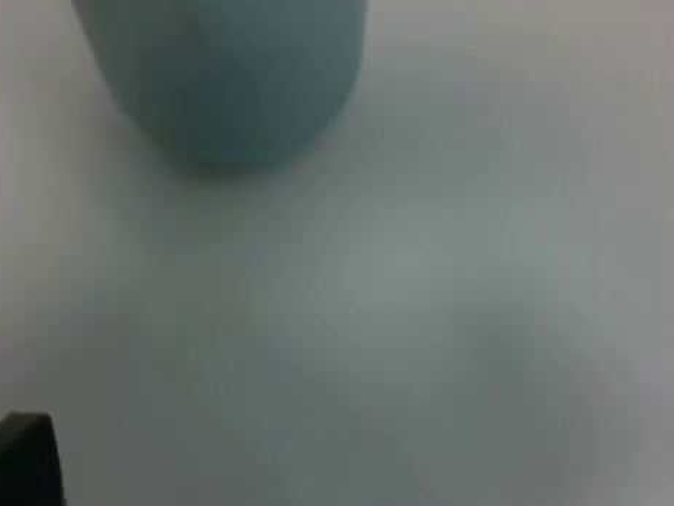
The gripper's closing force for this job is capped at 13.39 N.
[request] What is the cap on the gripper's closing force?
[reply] 13.39 N
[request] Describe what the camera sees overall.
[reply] The view is very blurry and mostly shows a pale grey surface with soft reflections and shadows. A rounded, blue-green object like the lower part of a cup enters from the top left. A small dark shape, possibly part of the gripper, is in the bottom left corner.
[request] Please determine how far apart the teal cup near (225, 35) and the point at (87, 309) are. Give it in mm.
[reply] roughly 71 mm
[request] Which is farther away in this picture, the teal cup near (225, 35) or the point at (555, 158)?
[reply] the point at (555, 158)
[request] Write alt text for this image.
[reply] Blurry close-up of a muted teal, cup-like object on a pale, softly shiny surface.
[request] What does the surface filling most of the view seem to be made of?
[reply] It looks like a smooth, slightly glossy hard material, but the blur makes it impossible to say exactly which.
